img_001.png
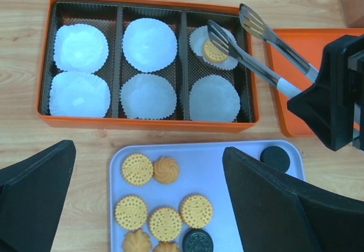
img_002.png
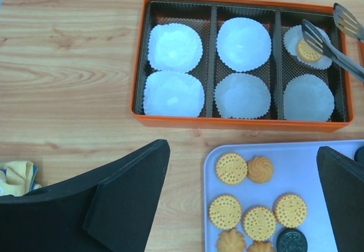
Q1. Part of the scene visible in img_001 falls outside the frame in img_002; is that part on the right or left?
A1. right

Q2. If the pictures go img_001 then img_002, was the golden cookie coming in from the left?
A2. yes

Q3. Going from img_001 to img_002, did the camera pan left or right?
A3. left

